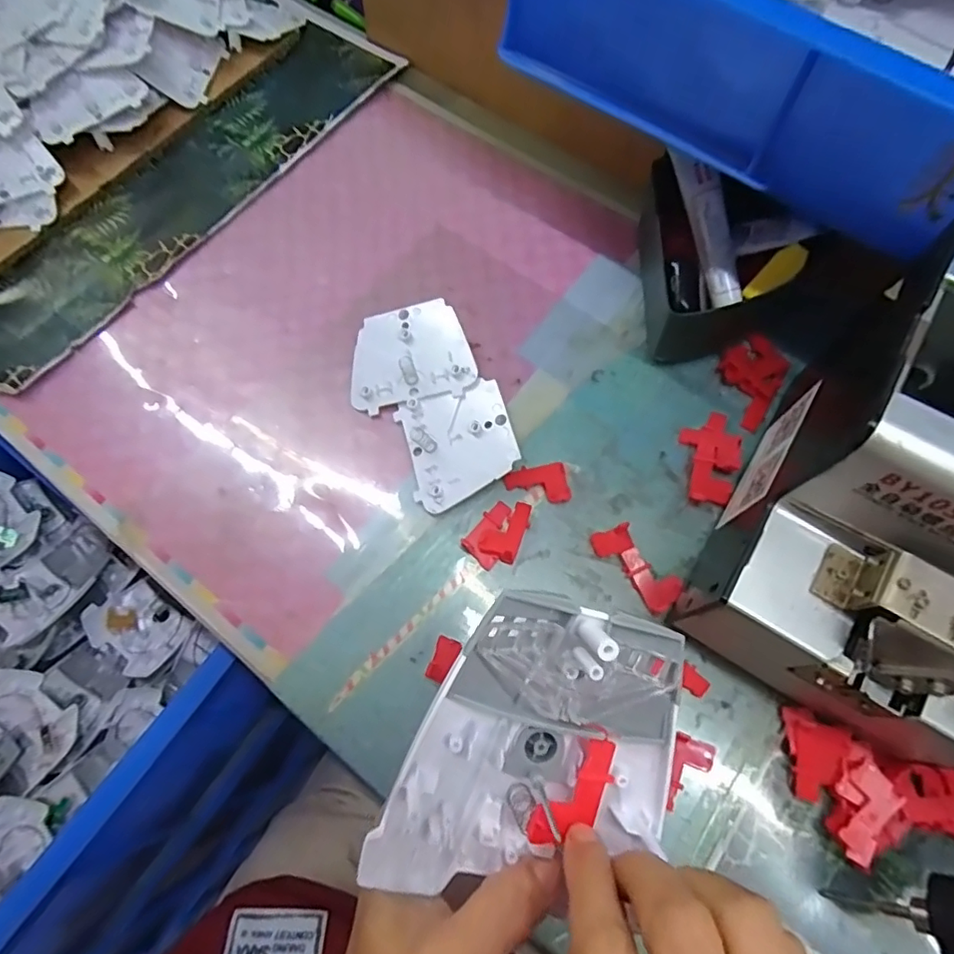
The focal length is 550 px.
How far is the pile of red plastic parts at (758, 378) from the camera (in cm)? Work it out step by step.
Endpoints: (779, 351), (740, 427)
Actual size ≈ 5.6 cm
Apparent size = √((779 - 740)² + (427 - 351)²) = 85 px
Depth = focal length · actual size / apparent size = 550 · 5.6 / 85 = 36.2 cm
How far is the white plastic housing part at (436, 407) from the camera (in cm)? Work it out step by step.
Endpoints: (376, 314), (480, 489)
Actual size ≈ 12.8 cm
Apparent size = √((480 - 376)² + (489 - 314)²) = 204 px
Depth = focal length · actual size / apparent size = 550 · 12.8 / 204 = 34.5 cm
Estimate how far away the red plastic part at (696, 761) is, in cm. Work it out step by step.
Endpoints: (682, 732), (672, 811)
Actual size ≈ 4.0 cm
Apparent size = √((682 - 672)² + (811 - 732)²) = 80 px
Depth = focal length · actual size / apparent size = 550 · 4.0 / 80 = 27.5 cm
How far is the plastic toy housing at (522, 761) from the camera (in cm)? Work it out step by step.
Endpoints: (360, 854), (663, 854)
Actual size ≈ 10.3 cm
Apparent size = 663 - 360 = 303 px
Depth = focal length · actual size / apparent size = 550 · 10.3 / 303 = 18.7 cm
